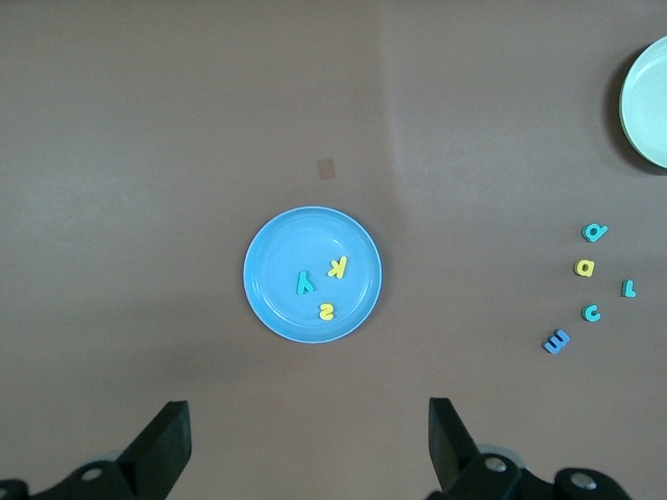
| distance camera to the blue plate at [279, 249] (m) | 0.594 |
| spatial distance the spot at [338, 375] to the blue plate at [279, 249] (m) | 0.212 |
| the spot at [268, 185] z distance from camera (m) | 0.592 |
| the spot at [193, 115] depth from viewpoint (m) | 0.581 |
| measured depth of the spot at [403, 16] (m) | 0.579 |
